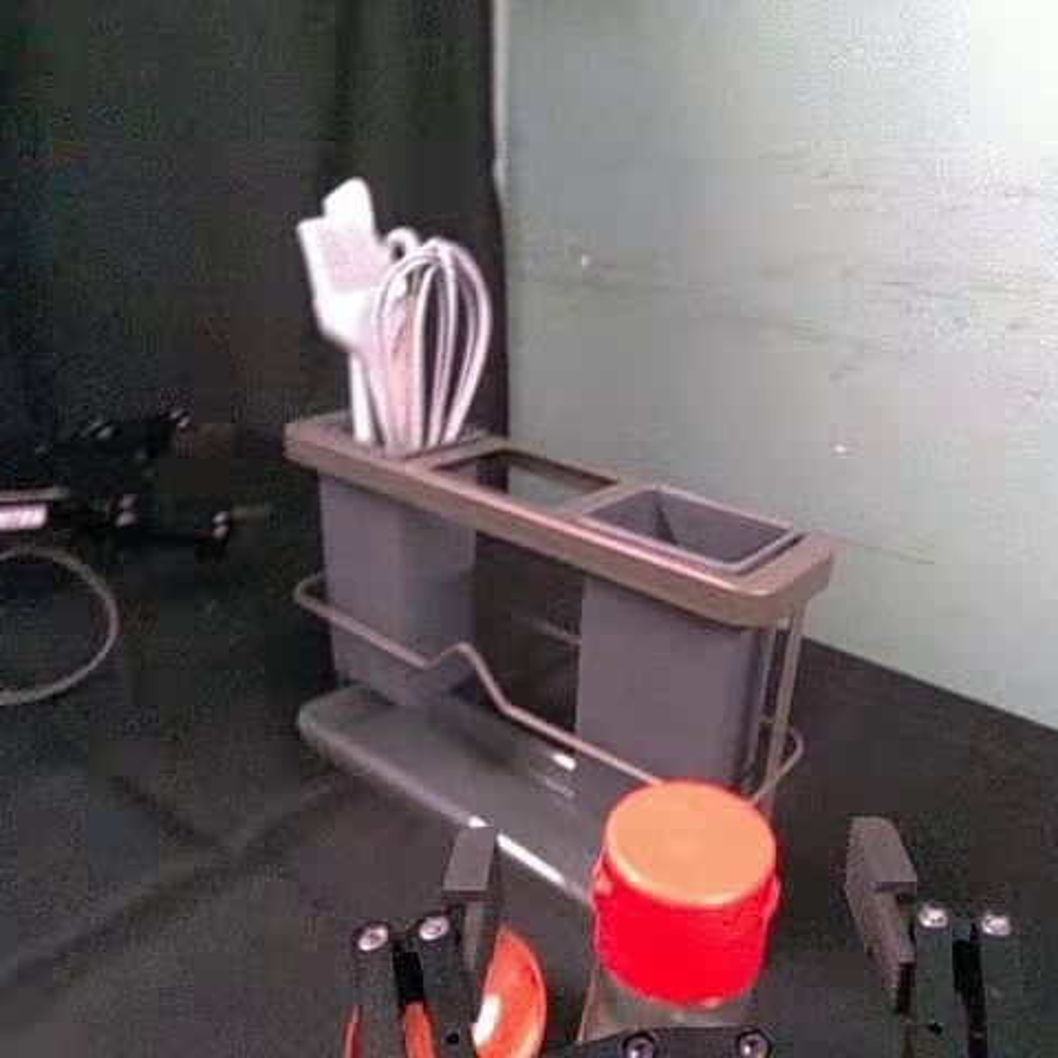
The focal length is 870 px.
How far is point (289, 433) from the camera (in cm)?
36.8
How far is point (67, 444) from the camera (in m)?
0.43
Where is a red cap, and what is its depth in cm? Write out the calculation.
Pixel: (686, 891)
Edges: (667, 1004), (703, 784)
Size in the image = √((703 - 667)² + (1004 - 784)²) = 223 px
Physical size ≈ 3.4 cm
Distance = focal length · physical size / size in the image = 870 · 3.4 / 223 = 13.3 cm
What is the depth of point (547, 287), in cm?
97.5
